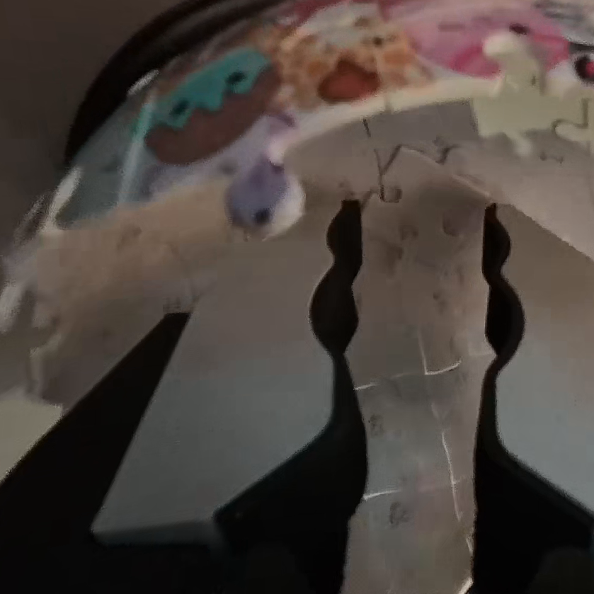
How far are the spot at pixel (163, 404) and the spot at pixel (297, 384) from each other? [cm] 1.7 centimetres
How far away does the spot at pixel (163, 404) sit from the point where this was shot? [cm] 8.3 centimetres
Who is nearer to the camera, the spot at pixel (347, 490) or the spot at pixel (112, 56)? The spot at pixel (347, 490)
I need the actual distance from the spot at pixel (370, 171) to the spot at pixel (406, 372), not the on-screen one. [cm] 6.3 centimetres
